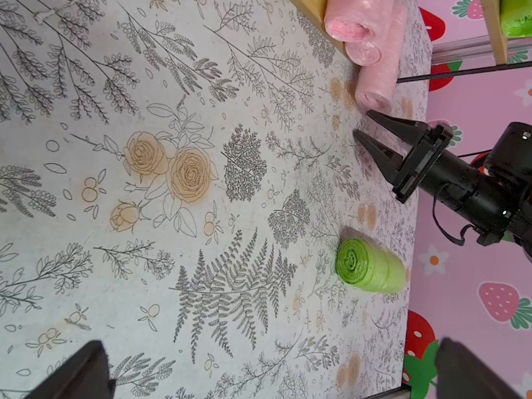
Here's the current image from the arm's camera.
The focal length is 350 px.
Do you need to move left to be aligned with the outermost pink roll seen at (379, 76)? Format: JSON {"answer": false}
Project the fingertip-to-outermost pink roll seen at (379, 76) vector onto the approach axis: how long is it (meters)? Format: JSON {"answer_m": 0.382}
